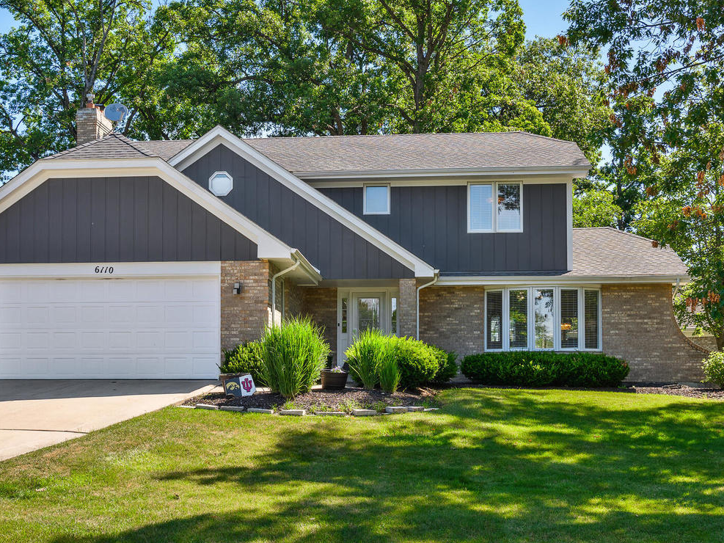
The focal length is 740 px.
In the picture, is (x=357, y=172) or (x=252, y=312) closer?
(x=252, y=312)

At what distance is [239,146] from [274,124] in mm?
13251

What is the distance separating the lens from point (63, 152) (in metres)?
15.0

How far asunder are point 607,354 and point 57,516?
51.0 feet

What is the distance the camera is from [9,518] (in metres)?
5.72

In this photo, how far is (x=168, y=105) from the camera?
3279 cm

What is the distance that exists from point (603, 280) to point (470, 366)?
13.5 feet

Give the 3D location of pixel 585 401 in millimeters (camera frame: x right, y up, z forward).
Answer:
(4240, -2479, 14198)

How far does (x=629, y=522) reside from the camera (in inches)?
250

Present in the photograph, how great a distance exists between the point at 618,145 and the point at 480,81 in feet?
63.7

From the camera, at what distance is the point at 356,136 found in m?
23.7

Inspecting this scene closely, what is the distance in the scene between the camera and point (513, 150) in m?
20.7

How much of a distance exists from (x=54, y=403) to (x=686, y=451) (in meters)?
9.28

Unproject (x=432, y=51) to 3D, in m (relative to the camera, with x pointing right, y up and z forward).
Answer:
(3.10, 9.74, 33.14)

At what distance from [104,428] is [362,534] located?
188 inches

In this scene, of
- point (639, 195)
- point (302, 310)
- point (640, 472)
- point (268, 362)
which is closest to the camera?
point (640, 472)

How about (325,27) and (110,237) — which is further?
(325,27)

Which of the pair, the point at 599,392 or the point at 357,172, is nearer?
the point at 599,392

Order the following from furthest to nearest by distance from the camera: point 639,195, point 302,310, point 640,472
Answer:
point 302,310 > point 639,195 > point 640,472

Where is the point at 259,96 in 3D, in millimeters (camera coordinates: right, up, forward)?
(-4305, 7309, 30763)

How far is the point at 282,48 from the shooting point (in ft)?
108

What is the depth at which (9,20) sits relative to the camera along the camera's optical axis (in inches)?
1322

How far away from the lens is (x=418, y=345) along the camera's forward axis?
15.0 meters
